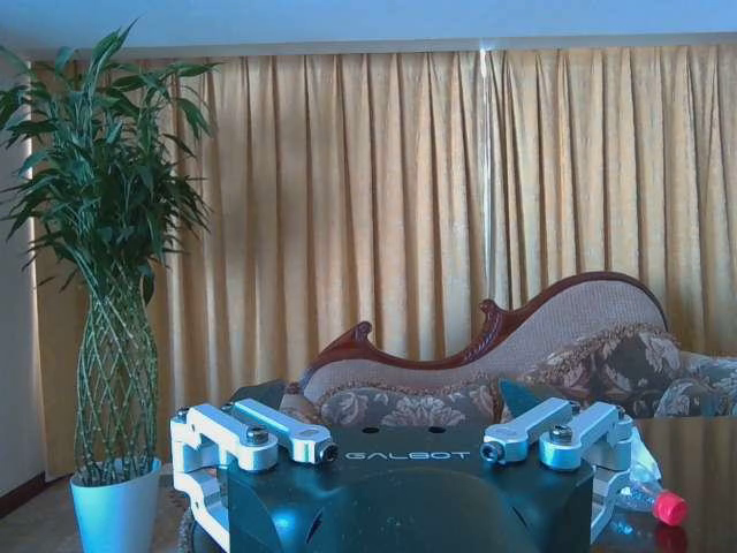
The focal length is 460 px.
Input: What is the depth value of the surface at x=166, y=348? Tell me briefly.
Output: Around 249 centimetres.
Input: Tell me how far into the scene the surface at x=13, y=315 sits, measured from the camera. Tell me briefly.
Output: The depth is 231 centimetres.
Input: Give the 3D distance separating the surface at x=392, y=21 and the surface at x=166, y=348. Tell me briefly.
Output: Approximately 204 centimetres.
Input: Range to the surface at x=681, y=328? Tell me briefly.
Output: I'd estimate 257 centimetres.
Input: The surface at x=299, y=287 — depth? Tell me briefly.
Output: It's 254 centimetres away.
